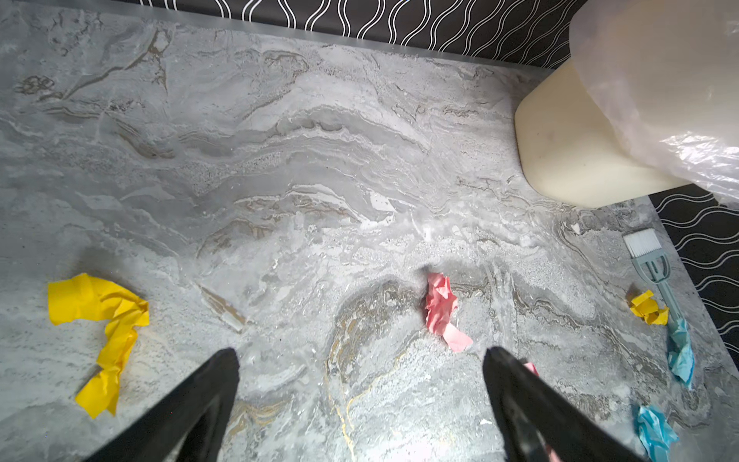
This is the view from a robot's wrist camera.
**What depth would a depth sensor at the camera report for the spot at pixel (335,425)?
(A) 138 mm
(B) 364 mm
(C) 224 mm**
C

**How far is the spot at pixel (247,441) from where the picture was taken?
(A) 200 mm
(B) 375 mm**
A

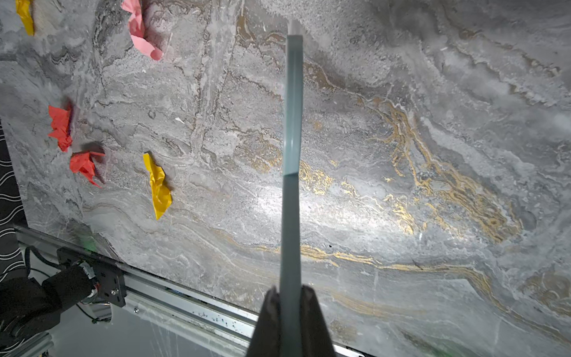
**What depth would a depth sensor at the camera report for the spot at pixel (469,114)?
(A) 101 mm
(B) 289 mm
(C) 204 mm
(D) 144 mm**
C

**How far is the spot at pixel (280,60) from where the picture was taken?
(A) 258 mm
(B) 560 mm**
A

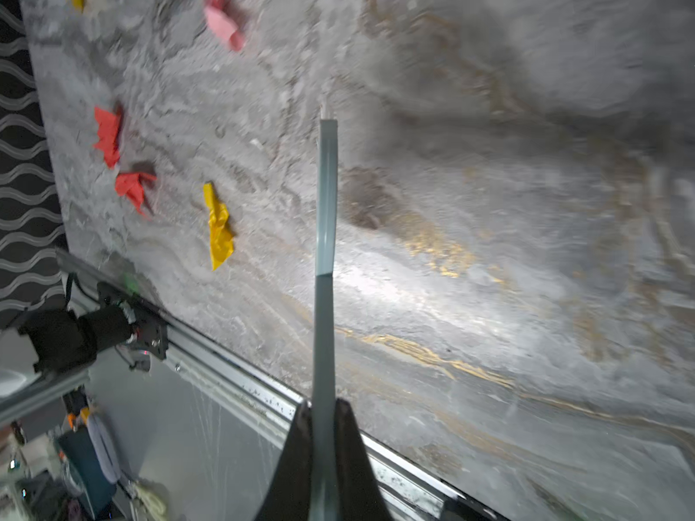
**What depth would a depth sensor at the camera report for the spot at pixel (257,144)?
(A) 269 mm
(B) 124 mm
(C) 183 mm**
A

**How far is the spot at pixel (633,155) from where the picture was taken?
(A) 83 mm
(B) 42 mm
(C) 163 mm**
C

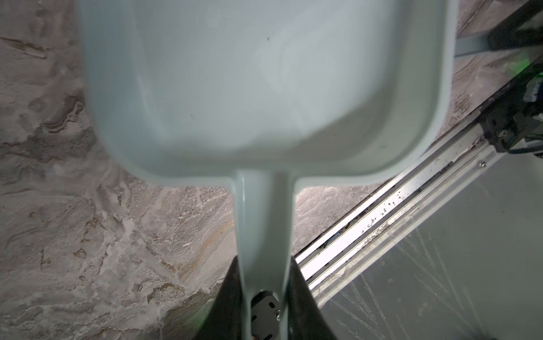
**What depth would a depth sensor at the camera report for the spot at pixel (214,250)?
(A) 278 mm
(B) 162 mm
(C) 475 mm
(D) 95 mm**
A

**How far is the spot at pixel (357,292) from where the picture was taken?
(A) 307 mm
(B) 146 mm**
A

